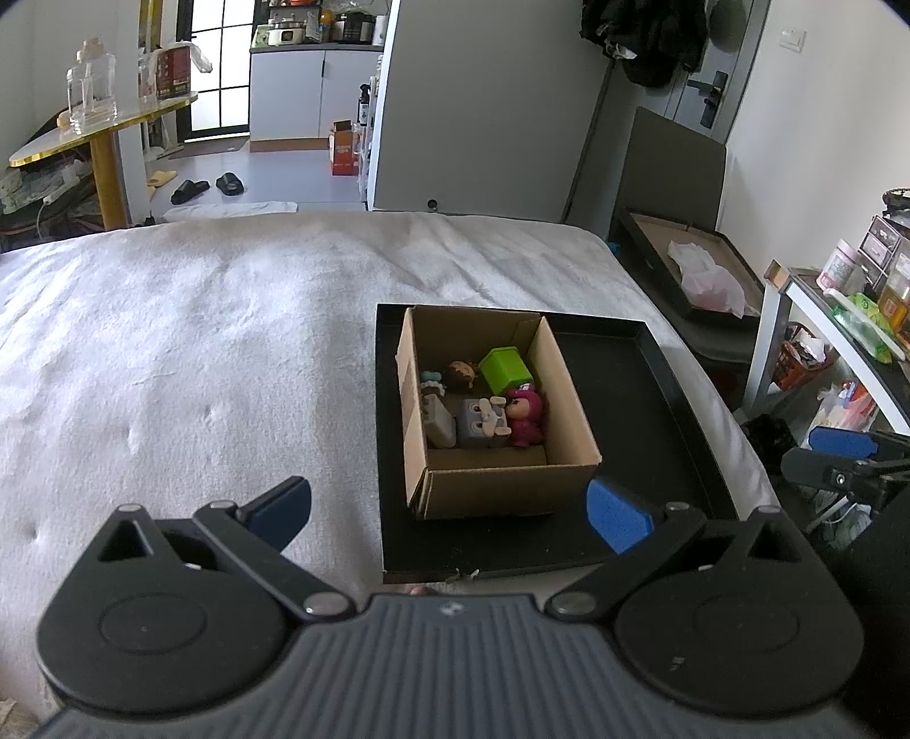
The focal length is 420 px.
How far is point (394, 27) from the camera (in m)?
1.173
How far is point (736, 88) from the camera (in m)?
0.814
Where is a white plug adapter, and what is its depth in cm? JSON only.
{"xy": [438, 424], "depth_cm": 40.5}
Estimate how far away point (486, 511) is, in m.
0.360
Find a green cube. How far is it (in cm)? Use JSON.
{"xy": [505, 370], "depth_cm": 45.6}
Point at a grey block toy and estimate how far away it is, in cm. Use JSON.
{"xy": [482, 424], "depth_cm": 41.6}
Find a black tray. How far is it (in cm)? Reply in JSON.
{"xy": [637, 410], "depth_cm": 52.9}
